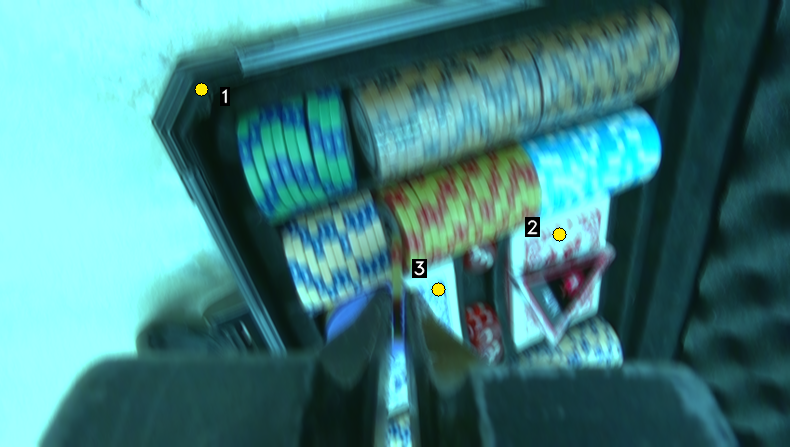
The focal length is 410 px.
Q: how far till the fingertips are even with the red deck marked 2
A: Estimated 69 mm.
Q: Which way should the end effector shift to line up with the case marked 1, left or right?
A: Left, judging by the image.
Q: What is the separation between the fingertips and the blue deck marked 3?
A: Around 61 mm to the blue deck marked 3.
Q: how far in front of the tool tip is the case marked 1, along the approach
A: 17 mm.
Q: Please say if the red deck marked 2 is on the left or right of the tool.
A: Easy: right.
